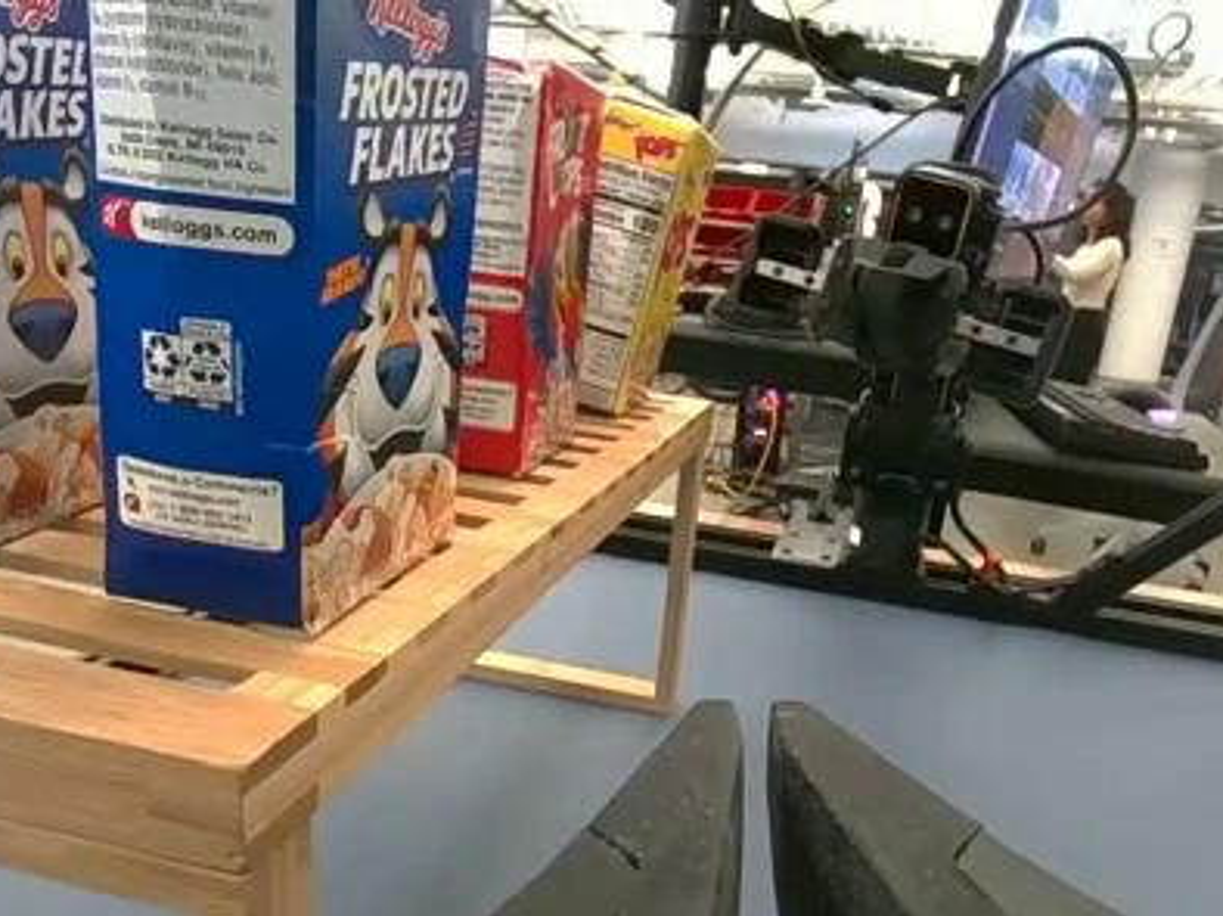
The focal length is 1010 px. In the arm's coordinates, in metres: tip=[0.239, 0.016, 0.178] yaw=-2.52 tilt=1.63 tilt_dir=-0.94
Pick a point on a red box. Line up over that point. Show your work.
Red box: at (541, 104)
Going straight down, the gripper lands: below the picture
Error right in the picture ≈ -0.056 m
Error up in the picture ≈ 0.207 m
Picture right, in the arm's axes = (cos(yaw), sin(yaw)) = (cos(-2.52), sin(-2.52)) = (-0.813, -0.582)
Picture up, in the arm's axes = (-sin(yaw), cos(yaw)) = (0.582, -0.813)
Move = error right · picture right + error up · picture up = -0.056 · (-0.813, -0.582) + 0.207 · (0.582, -0.813) = (0.166, -0.136) m
Goal = tip + move = (0.239, 0.016) + (0.166, -0.136) = (0.405, -0.120) m
Length of the move = √(0.166² + (-0.136)²) = 0.215 m
Lined up to begin with (within 0.02 m)? 0.215 ≥ 0.02, so no
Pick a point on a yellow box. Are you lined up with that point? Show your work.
Yellow box: at (659, 150)
Going straight down, the gripper lands: below the picture
Error right in the picture ≈ -0.024 m
Error up in the picture ≈ 0.320 m
Picture right, in the arm's axes = (cos(yaw), sin(yaw)) = (cos(-2.52), sin(-2.52)) = (-0.813, -0.582)
Picture up, in the arm's axes = (-sin(yaw), cos(yaw)) = (0.582, -0.813)
Move = error right · picture right + error up · picture up = -0.024 · (-0.813, -0.582) + 0.320 · (0.582, -0.813) = (0.206, -0.246) m
Goal = tip + move = (0.239, 0.016) + (0.206, -0.246) = (0.445, -0.230) m
Length of the move = √(0.206² + (-0.246)²) = 0.321 m
Lined up (within 0.02 m)? 0.321 ≥ 0.02, so no
